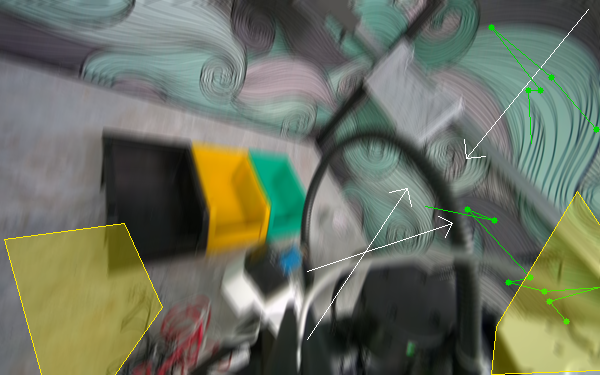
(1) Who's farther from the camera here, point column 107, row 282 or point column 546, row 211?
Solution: Point column 546, row 211.
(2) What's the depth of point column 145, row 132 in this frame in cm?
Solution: 44.0 cm.
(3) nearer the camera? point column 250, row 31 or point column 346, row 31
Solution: Point column 346, row 31.
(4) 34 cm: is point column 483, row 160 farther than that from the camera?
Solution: Yep.
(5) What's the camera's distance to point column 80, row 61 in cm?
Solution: 43.5 cm.
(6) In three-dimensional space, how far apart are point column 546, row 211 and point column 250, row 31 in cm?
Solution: 79.1 cm.
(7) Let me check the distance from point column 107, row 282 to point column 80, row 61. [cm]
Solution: 44.3 cm.
